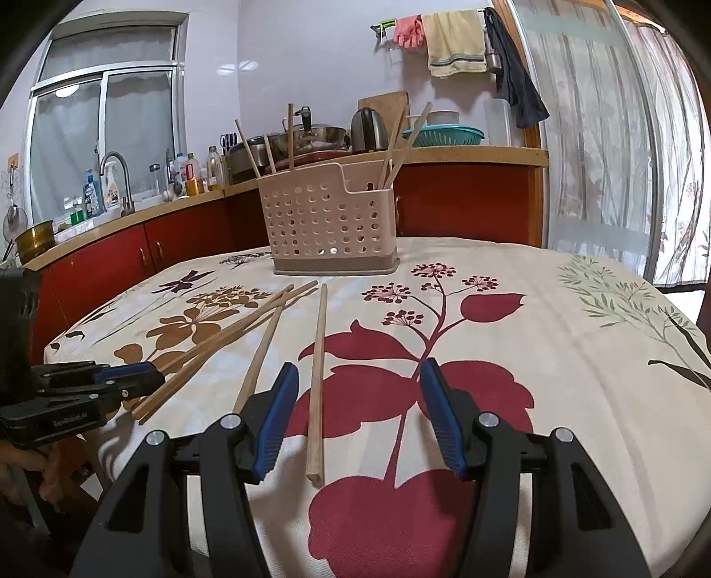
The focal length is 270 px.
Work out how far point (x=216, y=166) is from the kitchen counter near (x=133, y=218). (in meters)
Approx. 0.576 m.

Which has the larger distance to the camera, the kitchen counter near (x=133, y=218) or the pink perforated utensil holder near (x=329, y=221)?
The kitchen counter.

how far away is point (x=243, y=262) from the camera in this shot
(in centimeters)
Approx. 48.3 cm.

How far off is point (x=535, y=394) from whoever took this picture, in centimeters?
Approx. 13.2 cm.

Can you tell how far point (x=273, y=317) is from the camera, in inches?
Approx. 10.4 in.

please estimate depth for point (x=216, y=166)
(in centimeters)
Approx. 109.0 cm.

